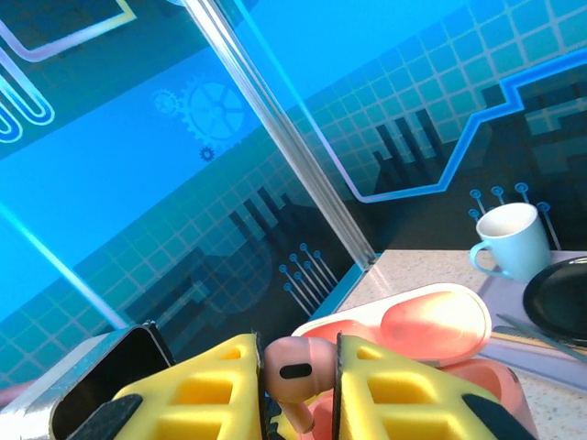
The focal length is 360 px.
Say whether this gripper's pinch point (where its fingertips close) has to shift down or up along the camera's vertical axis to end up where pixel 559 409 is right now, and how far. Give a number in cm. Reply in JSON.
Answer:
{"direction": "down", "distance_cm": 17.0}

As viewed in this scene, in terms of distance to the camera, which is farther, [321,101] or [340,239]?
[340,239]

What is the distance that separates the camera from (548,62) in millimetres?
432

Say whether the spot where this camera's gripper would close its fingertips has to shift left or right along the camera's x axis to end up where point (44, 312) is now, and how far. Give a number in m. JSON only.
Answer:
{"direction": "left", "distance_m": 0.398}

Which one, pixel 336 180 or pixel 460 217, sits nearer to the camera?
pixel 460 217

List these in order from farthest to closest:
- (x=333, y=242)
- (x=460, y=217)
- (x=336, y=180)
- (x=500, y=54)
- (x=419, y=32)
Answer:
(x=333, y=242)
(x=336, y=180)
(x=460, y=217)
(x=419, y=32)
(x=500, y=54)

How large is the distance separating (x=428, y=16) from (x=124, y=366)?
21.77 inches

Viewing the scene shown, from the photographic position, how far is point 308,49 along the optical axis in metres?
0.653

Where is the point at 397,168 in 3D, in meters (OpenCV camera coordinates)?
(0.199, -0.107, 0.693)

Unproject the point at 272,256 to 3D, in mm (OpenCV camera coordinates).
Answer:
(-49, 72, 798)

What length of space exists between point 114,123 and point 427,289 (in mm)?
678

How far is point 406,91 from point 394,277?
0.379 meters

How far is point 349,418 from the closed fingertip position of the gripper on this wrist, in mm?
37

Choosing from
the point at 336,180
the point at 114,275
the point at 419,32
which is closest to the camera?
the point at 419,32

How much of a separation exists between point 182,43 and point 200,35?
45mm

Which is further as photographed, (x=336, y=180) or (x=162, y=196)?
(x=336, y=180)

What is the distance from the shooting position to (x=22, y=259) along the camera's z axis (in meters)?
0.553

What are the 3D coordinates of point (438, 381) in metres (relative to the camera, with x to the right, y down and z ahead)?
(0.027, 0.029, 0.066)

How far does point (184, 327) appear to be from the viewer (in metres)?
0.682

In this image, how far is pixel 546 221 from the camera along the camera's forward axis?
55.9 centimetres

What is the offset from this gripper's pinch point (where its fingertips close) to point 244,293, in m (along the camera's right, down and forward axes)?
(-0.107, 0.112, 0.661)

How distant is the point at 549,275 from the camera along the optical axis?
51.4 cm

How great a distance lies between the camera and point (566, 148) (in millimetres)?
477

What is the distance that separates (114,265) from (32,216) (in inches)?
5.67

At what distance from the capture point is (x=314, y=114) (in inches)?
29.43

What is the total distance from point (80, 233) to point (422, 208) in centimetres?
62.8

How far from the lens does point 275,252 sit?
802 mm
